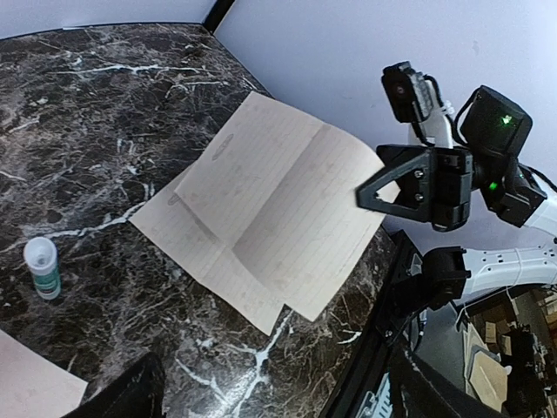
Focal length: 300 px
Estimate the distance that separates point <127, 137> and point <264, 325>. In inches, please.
11.5 in or so.
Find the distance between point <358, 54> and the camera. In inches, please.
Depth: 21.9 in.
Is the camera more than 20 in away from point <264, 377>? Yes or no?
no
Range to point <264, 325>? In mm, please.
Roughly 334 mm from the viewpoint.
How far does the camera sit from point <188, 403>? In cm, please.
Its depth is about 23.8 cm.
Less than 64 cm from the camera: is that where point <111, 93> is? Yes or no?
yes
